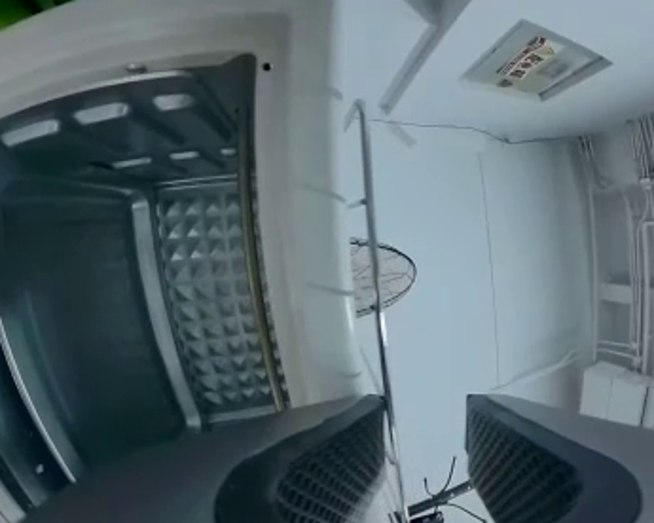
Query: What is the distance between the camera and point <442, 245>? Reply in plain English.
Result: Measured from the camera, point <442, 245> is 1.58 m away.
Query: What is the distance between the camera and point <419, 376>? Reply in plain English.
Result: Measured from the camera, point <419, 376> is 1.60 m away.
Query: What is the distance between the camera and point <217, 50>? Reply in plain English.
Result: Measured from the camera, point <217, 50> is 0.09 m away.
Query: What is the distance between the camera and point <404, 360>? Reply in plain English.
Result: Measured from the camera, point <404, 360> is 1.59 m away.
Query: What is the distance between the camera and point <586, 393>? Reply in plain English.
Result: Measured from the camera, point <586, 393> is 1.48 m away.
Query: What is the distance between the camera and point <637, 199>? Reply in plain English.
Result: Measured from the camera, point <637, 199> is 1.14 m away.
